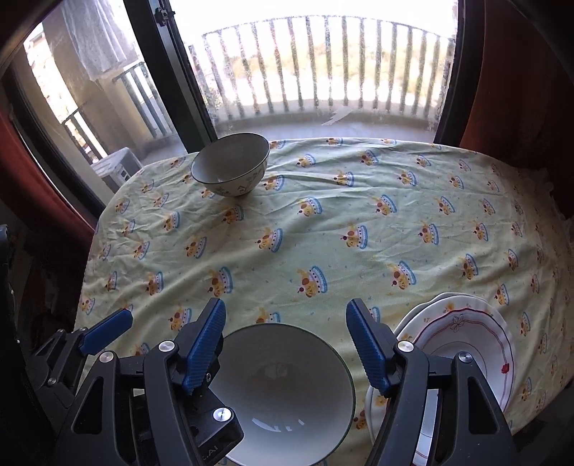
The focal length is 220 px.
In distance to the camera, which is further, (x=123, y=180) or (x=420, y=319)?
(x=123, y=180)

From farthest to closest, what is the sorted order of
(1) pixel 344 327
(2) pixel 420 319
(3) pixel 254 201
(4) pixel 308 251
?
1. (3) pixel 254 201
2. (4) pixel 308 251
3. (1) pixel 344 327
4. (2) pixel 420 319

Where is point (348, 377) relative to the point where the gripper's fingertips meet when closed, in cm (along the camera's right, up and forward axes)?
(4.3, -5.5, 0.0)

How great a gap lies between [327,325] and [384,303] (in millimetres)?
74

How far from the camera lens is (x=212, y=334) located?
0.095m

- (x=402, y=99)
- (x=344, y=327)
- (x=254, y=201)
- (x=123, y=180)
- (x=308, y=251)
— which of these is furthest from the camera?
(x=123, y=180)

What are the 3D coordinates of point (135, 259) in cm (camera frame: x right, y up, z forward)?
(-25.9, -2.4, 31.9)

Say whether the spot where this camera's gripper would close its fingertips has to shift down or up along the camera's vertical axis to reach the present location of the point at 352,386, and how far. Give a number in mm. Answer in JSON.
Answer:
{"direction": "down", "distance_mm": 61}

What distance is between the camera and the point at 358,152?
14.73 inches

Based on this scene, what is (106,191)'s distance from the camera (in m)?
0.960

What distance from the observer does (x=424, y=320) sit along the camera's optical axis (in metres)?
0.184

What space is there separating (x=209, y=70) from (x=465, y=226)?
686 mm

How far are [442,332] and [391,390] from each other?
0.167m

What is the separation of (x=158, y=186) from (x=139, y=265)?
0.193m

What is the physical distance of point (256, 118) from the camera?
579mm

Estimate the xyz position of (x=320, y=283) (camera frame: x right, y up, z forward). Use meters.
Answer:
(0.043, -0.046, 0.265)

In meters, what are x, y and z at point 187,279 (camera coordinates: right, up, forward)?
(-0.135, -0.046, 0.283)

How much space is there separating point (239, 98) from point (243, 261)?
506 millimetres

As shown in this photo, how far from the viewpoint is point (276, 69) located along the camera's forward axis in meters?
0.445

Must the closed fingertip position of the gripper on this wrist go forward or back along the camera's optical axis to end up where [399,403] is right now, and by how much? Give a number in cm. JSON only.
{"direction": "back", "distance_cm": 8.2}

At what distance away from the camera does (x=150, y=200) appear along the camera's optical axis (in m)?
0.396

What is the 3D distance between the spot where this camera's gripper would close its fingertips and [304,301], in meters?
0.132

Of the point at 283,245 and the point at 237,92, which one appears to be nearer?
the point at 283,245

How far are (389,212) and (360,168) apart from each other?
104mm

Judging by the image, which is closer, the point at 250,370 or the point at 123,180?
the point at 250,370

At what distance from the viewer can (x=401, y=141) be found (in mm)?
384

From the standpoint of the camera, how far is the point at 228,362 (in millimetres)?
165
